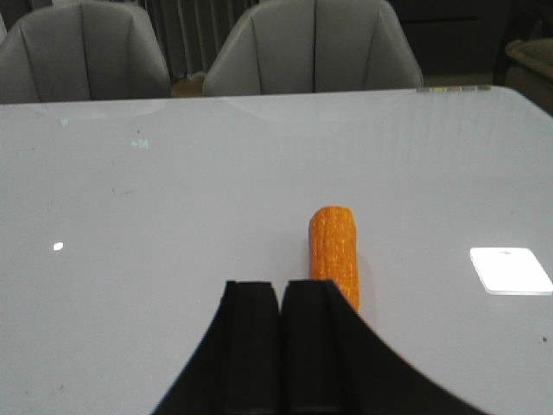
<question>Estimate the camera's range to the spot at x=481, y=192.</question>
<answer>49.1 cm from the camera.</answer>
<question>Let me know the depth of the spot at x=39, y=356.</question>
<answer>I'd estimate 32.2 cm.</answer>
<question>In three-dimensional space, how far apart are the spot at x=412, y=303 and the spot at x=39, y=356?</question>
<answer>Best guess: 29.2 cm.</answer>
